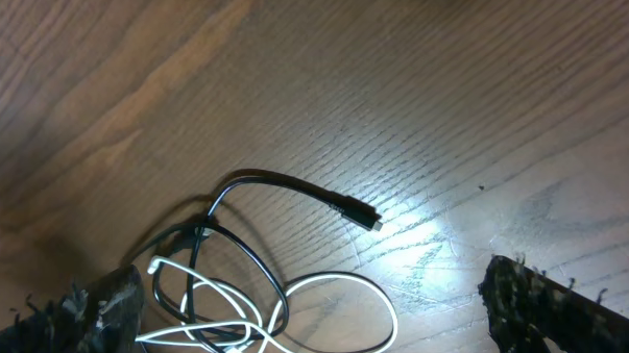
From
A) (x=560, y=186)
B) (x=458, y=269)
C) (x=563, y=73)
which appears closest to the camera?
(x=563, y=73)

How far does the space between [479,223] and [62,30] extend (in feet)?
0.938

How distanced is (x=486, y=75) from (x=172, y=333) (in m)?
0.307

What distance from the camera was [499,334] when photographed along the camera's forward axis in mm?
89

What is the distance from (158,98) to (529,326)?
21.7 centimetres

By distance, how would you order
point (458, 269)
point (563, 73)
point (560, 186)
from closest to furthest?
point (563, 73)
point (560, 186)
point (458, 269)

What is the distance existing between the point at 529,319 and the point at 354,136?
13.9 centimetres

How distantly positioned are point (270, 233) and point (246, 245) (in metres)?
0.021

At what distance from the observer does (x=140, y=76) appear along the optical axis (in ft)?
0.683

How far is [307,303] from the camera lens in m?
0.255

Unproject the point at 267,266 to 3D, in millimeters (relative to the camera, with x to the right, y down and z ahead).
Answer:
(-35, 66, 248)

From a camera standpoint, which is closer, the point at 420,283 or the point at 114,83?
the point at 114,83

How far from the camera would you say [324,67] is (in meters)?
0.191

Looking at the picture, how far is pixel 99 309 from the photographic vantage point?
0.243 ft

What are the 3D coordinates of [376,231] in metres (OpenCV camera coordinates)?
(0.040, 0.036, 0.225)

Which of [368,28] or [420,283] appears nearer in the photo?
[368,28]

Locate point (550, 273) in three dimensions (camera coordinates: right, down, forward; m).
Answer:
(0.149, 0.061, 0.217)

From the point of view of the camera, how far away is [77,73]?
0.700 ft

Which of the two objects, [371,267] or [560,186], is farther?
[371,267]

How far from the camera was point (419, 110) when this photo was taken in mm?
192

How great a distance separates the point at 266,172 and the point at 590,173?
18.8 centimetres

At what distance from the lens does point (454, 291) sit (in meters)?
0.232

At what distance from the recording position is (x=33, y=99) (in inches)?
8.86
